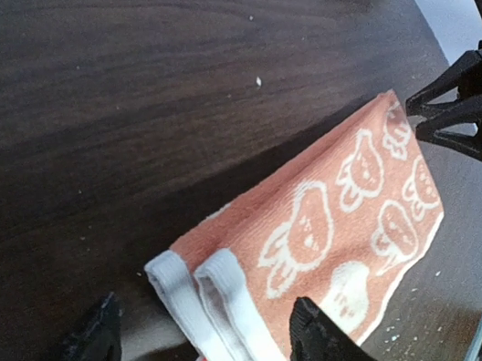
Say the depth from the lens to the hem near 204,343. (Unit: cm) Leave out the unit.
11.4

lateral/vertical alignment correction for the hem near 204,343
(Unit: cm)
left by 0.1, down by 3.3

